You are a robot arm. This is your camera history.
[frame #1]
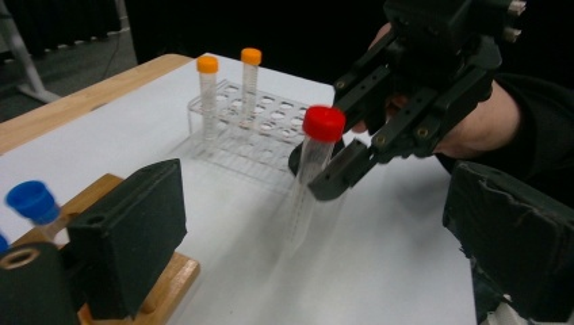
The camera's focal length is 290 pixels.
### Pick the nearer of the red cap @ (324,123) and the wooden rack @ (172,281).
red cap

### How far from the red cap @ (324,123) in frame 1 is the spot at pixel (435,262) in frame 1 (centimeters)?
21.4

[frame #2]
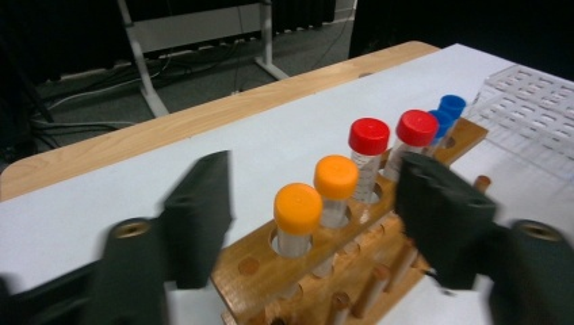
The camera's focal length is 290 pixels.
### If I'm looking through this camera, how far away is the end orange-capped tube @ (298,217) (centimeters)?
12.7

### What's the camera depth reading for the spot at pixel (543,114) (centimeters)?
30.9

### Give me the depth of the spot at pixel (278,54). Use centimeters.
210.4

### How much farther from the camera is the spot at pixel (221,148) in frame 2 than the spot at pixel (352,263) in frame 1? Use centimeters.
7.9

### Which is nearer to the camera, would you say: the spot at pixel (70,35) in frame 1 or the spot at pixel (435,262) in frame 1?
spot at pixel (435,262) in frame 1

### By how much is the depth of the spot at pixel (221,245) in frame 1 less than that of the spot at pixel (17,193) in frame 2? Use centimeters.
4.4

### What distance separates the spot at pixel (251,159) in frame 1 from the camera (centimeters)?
32.4

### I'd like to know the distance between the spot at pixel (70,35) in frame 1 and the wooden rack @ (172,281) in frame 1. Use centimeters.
242.2

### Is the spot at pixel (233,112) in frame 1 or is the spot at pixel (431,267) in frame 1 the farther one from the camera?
spot at pixel (233,112) in frame 1

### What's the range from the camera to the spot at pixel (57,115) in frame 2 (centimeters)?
148.2

